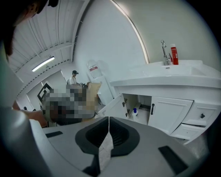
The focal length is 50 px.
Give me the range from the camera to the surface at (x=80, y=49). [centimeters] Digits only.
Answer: 153.2
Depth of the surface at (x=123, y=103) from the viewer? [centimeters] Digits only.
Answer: 54.5
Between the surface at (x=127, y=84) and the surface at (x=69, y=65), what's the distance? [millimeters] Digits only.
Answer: 4286
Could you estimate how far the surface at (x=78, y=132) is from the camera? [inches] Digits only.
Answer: 1.7
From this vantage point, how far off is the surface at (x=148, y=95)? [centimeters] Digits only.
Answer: 31.3
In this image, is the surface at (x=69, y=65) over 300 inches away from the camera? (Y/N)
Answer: N
